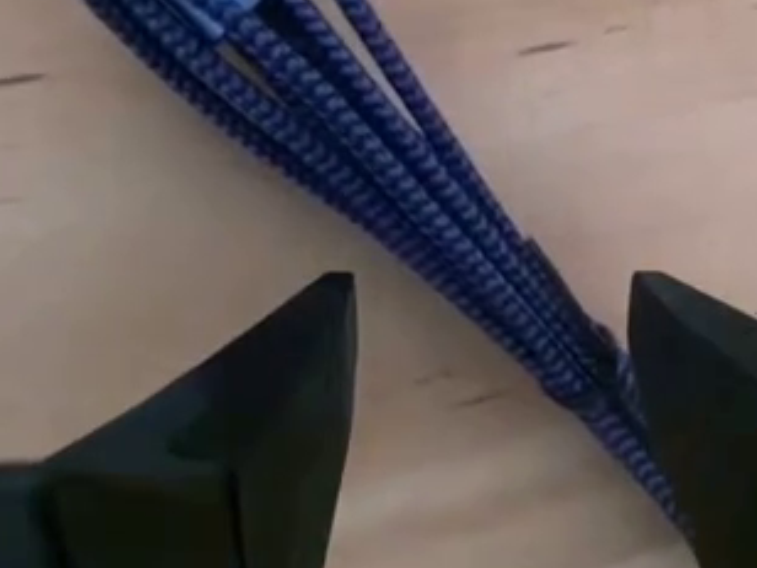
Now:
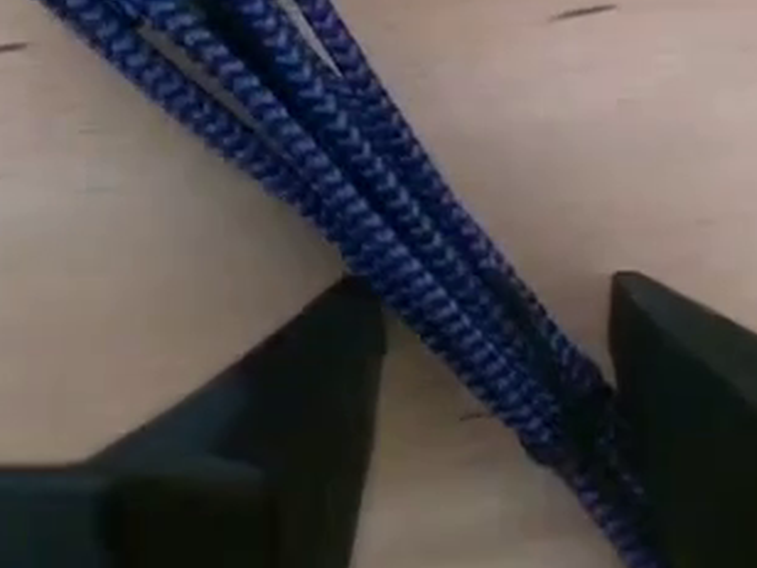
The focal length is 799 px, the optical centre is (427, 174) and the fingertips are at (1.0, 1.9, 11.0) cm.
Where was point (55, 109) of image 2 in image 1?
[75, 135]
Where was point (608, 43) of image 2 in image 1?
[567, 74]
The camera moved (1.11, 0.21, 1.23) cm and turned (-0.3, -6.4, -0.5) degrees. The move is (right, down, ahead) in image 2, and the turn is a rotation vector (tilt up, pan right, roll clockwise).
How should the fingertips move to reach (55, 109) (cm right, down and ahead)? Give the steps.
Match in image 1: (75, 135)
Lens distortion: small
Corrected for the turn = (75, 135) rotated by (0.3, 6.4, 0.5) degrees = (177, 130)
Disparity in x = 177 - 55 = 122 px
Pixels from centre = 177 - 427 = -250 px
Depth = (focal length * move right - pixels from centre * move ahead) / disparity = (799 * 1.11 - (-250) * 1.23) / 122 = (886.89 - (-307.5)) / 122 = 1194.39 / 122 = 9.8 cm
Right of the camera = (x - centre x) * depth / focal length = (55 - 427) * 9.8 / 799 = -4.6 cm
Down from the camera = (y - centre y) * depth / focal length = (109 - 174) * 9.8 / 799 = -0.8 cm
Offset = (right, down, depth) - fingertips = (-4.6, -0.8, 9.8) - (1.0, 1.9, 11.0) = (-5.6, -2.7, -1.2) cm
Between the fingers? no
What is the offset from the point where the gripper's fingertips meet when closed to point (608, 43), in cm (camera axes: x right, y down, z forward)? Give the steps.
Match in image 1: (567, 74)
Lens distortion: small
Corrected for the turn = (567, 74) rotated by (0.3, 6.4, 0.5) degrees = (662, 69)
Disparity in x = 662 - 608 = 54 px
Pixels from centre = 662 - 427 = 235 px
Depth = (focal length * move right - pixels from centre * move ahead) / disparity = (799 * 1.11 - 235 * 1.23) / 54 = (886.89 - 289.05) / 54 = 597.84 / 54 = 11.1 cm
Right of the camera = (x - centre x) * depth / focal length = (608 - 427) * 11.1 / 799 = 2.5 cm
Down from the camera = (y - centre y) * depth / focal length = (43 - 174) * 11.1 / 799 = -1.8 cm
Offset = (right, down, depth) - fingertips = (2.5, -1.8, 11.1) - (1.0, 1.9, 11.0) = (1.5, -3.7, 0.1) cm
Between the fingers? no
